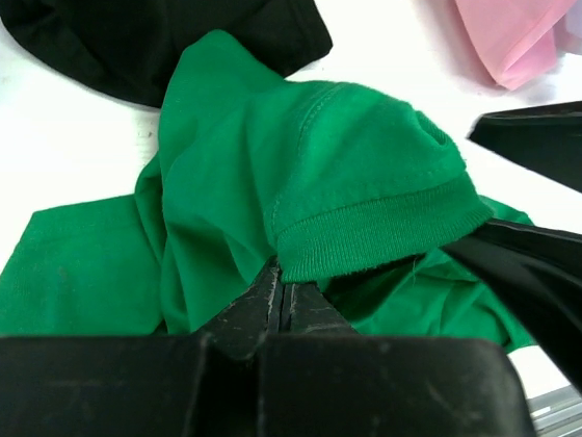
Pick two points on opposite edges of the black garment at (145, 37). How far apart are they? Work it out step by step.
Real size ~ 19.0 cm
Endpoints: (14, 37), (328, 37)
Size in pixels = 328 - 14 = 314 px
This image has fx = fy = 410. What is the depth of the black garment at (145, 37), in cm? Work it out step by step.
Distance = focal length * real size / size in pixels = 410 * 19.0 / 314 = 24.8 cm
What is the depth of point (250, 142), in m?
0.165
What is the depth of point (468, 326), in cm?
31.1
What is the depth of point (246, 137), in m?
0.169
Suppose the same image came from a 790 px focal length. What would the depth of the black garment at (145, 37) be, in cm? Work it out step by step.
Distance = focal length * real size / size in pixels = 790 * 19.0 / 314 = 47.8 cm
